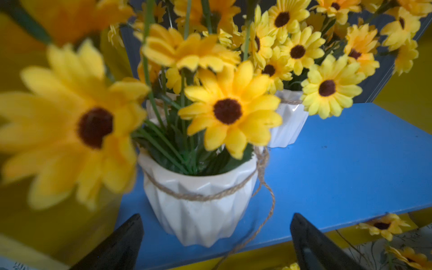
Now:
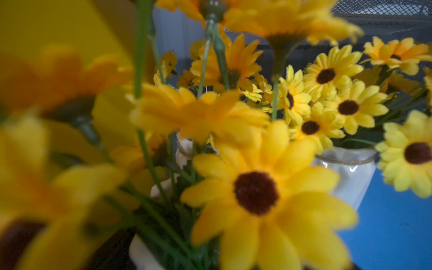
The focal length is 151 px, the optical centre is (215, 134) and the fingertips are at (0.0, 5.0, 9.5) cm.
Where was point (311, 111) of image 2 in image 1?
[272, 55]
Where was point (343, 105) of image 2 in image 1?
[294, 49]
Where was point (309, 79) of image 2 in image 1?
[269, 22]
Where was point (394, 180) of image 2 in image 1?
[309, 107]
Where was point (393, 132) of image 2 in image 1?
[313, 72]
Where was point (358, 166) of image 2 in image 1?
[299, 105]
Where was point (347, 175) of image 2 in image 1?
[290, 112]
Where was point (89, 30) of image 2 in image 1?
out of view
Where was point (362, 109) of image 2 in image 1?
[307, 53]
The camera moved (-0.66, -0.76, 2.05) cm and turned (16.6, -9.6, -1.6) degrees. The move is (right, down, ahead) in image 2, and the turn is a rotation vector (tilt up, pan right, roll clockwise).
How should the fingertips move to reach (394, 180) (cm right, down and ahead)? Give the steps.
Match in image 1: (309, 107)
Lens distortion: small
Without the rotation = (309, 107) rotated by (-16.6, 9.6, 1.6) degrees = (348, 154)
Parallax in x = 348 − 394 = -46 px
Pixels from centre = 348 − 215 = 133 px
Depth = (focal length × move right − pixels from centre × move ahead) / parallax = (151 × (-0.66) − 133 × 2.05) / (-46) = (-99.66 − 272.65) / (-46) = -372.31 / (-46) = 8.1 cm
Right of the camera ≈ 9.6 cm
Down from the camera ≈ 2.3 cm
From the fingertips = (right, down, depth) − fingertips = (9.6, 2.3, 8.1) − (0.0, 5.0, 9.5) = (9.6, -2.7, -1.4) cm
Between the fingers? no
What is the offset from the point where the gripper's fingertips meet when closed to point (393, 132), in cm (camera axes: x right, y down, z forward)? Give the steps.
Match in image 1: (313, 72)
Lens distortion: small
Without the rotation = (313, 72) rotated by (-16.6, 9.6, 1.6) degrees = (345, 117)
Parallax in x = 345 − 393 = -48 px
Pixels from centre = 345 − 215 = 130 px
Depth = (focal length × move right − pixels from centre × move ahead) / parallax = (151 × (-0.66) − 130 × 2.05) / (-48) = (-99.66 − 266.5) / (-48) = -366.16 / (-48) = 7.6 cm
Right of the camera = (x − centre x) × depth / focal length = (393 − 215) × 7.6 / 151 = 9.0 cm
Down from the camera = (y − centre y) × depth / focal length = (132 − 134) × 7.6 / 151 = -0.1 cm
From the fingertips = (right, down, depth) − fingertips = (9.0, -0.1, 7.6) − (0.0, 5.0, 9.5) = (9.0, -5.1, -1.9) cm
Between the fingers? no
